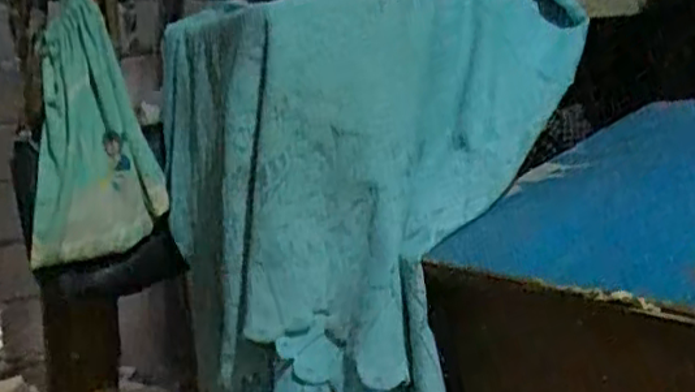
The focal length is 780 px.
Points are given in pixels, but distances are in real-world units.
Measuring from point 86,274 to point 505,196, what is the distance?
0.512 meters

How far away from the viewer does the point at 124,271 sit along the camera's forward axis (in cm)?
90.8

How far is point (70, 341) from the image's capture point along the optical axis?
3.294 ft

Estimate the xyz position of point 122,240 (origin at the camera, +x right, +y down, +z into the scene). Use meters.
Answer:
(-0.256, 0.050, 0.881)

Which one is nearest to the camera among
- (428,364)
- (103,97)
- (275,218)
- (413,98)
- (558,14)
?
(428,364)

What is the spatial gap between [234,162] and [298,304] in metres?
0.145

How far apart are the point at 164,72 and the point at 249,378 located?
28.55 inches

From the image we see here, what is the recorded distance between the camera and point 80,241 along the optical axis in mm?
883

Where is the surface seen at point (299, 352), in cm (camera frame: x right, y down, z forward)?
(-4.1, 13.6, 67.7)

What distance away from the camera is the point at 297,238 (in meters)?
0.680

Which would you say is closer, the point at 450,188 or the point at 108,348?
the point at 450,188

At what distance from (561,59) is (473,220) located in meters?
0.257

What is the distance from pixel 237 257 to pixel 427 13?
0.990 ft

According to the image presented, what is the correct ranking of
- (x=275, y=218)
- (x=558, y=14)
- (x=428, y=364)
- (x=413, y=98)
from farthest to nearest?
(x=558, y=14), (x=413, y=98), (x=275, y=218), (x=428, y=364)

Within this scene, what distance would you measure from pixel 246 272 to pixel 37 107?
473 millimetres

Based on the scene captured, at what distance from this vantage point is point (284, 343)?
2.220 ft

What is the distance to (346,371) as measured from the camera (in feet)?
2.183

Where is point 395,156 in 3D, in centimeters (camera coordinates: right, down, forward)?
(4.1, -3.4, 67.7)

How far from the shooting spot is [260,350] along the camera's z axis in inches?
27.77

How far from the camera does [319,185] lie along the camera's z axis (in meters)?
0.676

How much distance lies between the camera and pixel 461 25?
777 millimetres

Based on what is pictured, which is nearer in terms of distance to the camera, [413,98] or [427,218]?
[427,218]

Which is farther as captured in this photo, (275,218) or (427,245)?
(275,218)
